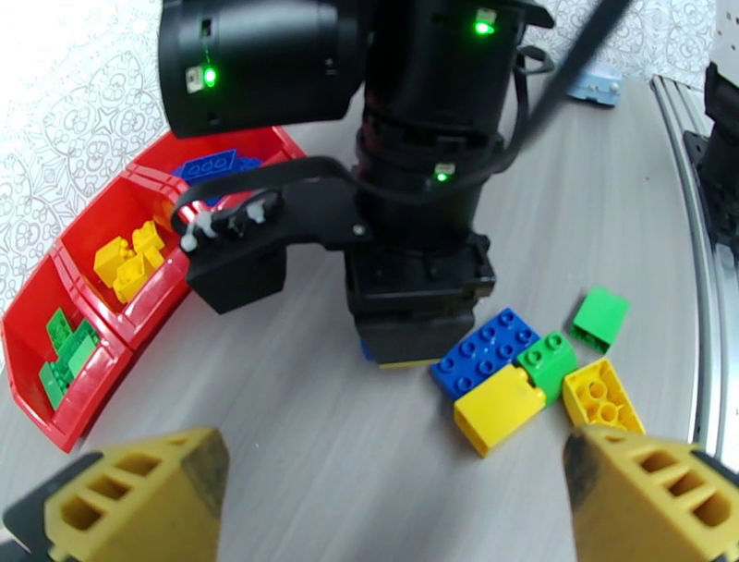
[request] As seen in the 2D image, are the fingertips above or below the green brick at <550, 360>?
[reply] below
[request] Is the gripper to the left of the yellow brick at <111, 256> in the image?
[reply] no
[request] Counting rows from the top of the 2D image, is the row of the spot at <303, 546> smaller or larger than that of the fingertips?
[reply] larger
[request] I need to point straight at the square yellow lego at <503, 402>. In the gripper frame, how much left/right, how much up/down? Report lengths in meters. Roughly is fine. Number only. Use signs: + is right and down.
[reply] [+0.06, +0.06]
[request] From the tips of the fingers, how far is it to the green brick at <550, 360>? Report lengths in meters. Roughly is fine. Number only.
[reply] 0.14
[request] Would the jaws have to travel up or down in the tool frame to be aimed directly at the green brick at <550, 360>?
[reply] down
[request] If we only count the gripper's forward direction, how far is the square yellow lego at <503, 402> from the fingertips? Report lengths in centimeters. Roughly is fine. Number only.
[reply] 8
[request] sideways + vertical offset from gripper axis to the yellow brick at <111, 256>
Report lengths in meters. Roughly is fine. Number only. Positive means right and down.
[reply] [-0.29, +0.05]
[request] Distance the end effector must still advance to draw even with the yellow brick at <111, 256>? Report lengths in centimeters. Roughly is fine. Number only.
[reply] 24
